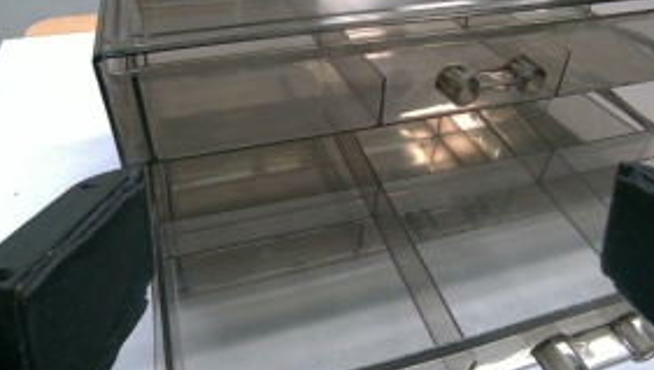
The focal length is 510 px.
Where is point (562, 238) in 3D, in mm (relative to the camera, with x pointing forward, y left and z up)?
(232, -107, -24)

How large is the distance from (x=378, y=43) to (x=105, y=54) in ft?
0.26

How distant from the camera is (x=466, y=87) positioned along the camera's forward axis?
16.1 cm

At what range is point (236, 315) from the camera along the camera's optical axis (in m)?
0.20

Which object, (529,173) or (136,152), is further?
(529,173)

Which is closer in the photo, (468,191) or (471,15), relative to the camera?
(471,15)

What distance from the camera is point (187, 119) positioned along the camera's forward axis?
147 mm

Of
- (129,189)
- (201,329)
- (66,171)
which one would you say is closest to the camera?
(129,189)

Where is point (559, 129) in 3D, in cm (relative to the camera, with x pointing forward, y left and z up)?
(20.8, -9.6, 2.3)

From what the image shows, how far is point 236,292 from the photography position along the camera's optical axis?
205 millimetres

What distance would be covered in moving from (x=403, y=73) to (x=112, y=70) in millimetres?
87

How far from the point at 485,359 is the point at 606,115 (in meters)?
0.13

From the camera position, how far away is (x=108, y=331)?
0.08m

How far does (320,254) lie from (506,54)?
0.10m

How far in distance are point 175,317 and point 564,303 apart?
0.498 feet

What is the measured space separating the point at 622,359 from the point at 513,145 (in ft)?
0.30

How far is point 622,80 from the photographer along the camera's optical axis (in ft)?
0.63

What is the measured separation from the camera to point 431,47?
158mm

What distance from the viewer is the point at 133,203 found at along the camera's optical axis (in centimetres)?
8.3

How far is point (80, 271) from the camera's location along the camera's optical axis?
6.8 cm

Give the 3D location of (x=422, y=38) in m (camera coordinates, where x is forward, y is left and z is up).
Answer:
(0.156, -0.030, 0.046)

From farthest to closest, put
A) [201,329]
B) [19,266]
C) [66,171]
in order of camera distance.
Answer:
[66,171]
[201,329]
[19,266]

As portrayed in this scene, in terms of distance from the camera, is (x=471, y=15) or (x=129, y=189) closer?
(x=129, y=189)
